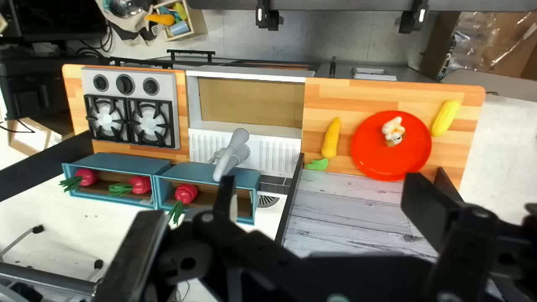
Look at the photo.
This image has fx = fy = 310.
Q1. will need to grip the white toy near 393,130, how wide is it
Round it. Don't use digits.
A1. Two inches.

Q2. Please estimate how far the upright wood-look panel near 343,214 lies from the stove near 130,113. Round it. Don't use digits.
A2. Twenty-seven inches.

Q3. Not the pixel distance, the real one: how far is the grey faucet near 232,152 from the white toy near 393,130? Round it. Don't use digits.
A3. Fifteen inches.

